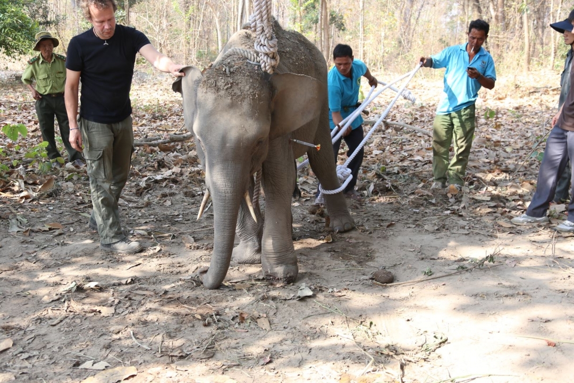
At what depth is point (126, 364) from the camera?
3.19 m

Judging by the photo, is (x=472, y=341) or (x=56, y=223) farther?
(x=56, y=223)

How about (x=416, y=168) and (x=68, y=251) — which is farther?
(x=416, y=168)

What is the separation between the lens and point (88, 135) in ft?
16.1

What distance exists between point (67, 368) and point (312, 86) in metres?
2.75

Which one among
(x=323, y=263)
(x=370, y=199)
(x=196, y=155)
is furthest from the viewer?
(x=196, y=155)

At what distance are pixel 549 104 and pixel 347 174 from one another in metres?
9.27

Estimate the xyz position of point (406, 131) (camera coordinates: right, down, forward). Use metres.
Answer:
(2.58, -1.30, 10.61)

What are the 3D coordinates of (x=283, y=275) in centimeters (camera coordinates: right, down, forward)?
(-4, 75, 437)

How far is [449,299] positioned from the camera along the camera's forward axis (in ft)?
13.3

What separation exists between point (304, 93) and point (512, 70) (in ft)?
49.1

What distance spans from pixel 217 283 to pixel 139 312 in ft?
2.11

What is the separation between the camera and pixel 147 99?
49.0ft

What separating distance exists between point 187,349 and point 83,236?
109 inches

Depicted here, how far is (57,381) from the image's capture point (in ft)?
9.91

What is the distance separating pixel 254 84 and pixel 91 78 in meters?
1.97

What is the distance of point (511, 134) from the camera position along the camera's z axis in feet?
33.6

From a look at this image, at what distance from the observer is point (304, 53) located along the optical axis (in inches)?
200

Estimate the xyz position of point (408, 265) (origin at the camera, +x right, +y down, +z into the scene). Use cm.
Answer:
(118, 72, 479)

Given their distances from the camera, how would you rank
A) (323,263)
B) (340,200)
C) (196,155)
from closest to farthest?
(323,263) → (340,200) → (196,155)

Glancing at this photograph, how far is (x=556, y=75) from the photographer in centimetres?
1570

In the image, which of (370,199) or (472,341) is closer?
(472,341)

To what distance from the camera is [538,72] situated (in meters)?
16.5
